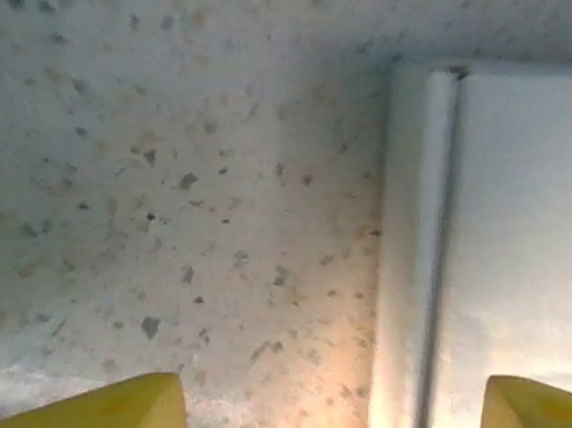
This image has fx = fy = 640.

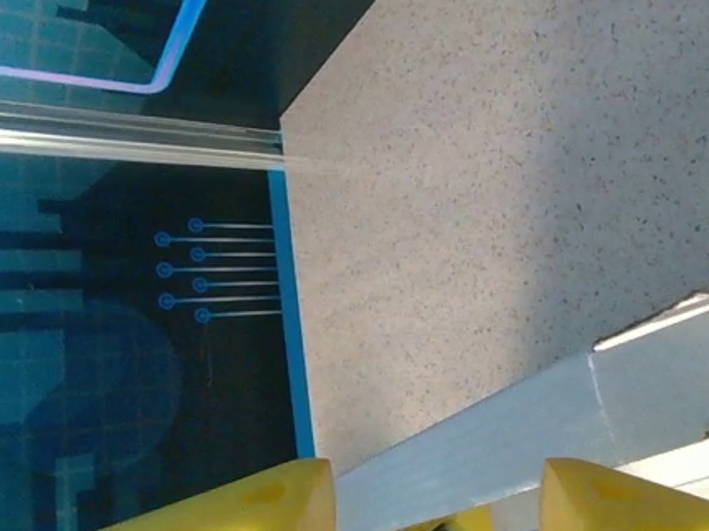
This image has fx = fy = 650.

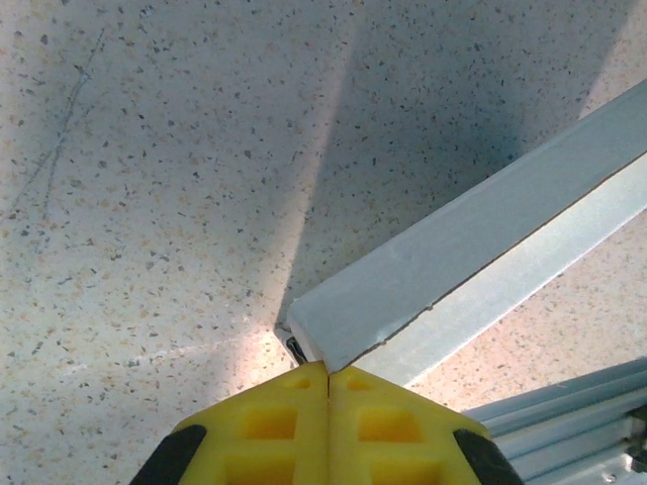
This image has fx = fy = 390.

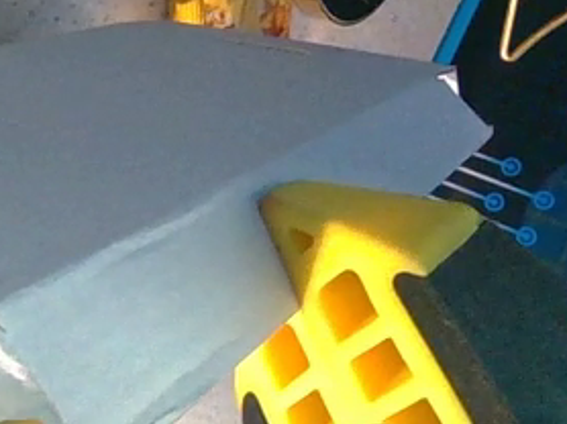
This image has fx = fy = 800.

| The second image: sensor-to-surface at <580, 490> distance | 0.076 meters |
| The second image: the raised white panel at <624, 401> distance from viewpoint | 0.132 meters |
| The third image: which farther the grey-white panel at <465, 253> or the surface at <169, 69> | the surface at <169, 69> |
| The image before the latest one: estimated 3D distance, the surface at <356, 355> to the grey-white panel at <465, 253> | 0.041 meters |
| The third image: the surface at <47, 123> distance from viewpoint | 0.168 meters |
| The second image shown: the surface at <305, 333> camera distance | 0.737 meters |
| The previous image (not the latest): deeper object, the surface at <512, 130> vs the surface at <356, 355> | the surface at <512, 130> |
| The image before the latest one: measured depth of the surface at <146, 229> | 0.191 meters |
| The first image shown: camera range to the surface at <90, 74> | 0.102 meters |
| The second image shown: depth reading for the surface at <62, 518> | 0.669 meters |
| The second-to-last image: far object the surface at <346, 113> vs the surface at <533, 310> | the surface at <533, 310> |
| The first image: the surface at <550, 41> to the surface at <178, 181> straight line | 0.091 meters |
